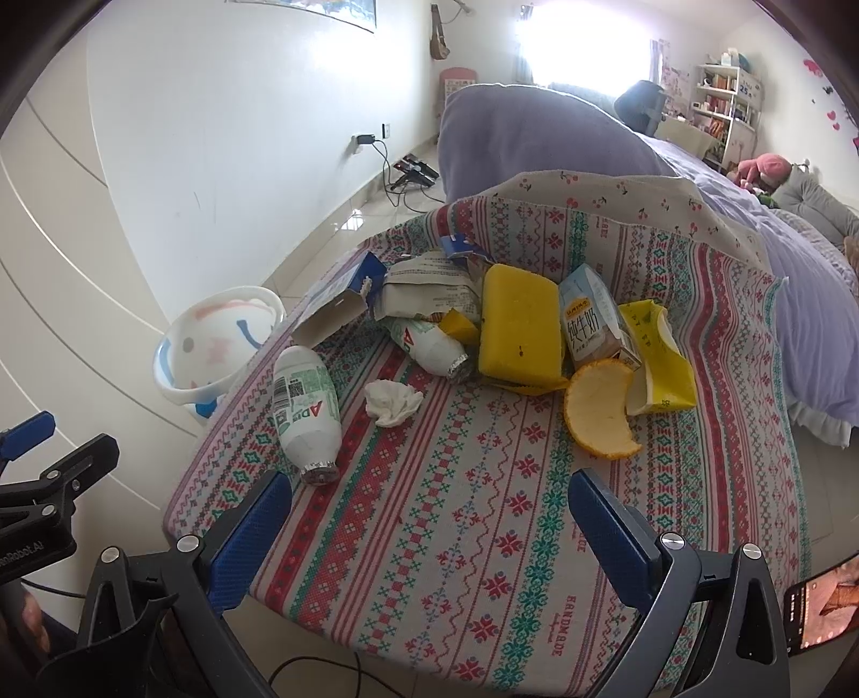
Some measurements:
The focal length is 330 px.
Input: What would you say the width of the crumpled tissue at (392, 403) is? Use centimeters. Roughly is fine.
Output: 5 centimeters
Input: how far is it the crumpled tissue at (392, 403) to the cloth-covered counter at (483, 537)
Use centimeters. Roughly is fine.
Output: 12 centimeters
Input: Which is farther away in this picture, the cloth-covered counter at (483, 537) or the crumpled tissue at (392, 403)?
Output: The crumpled tissue
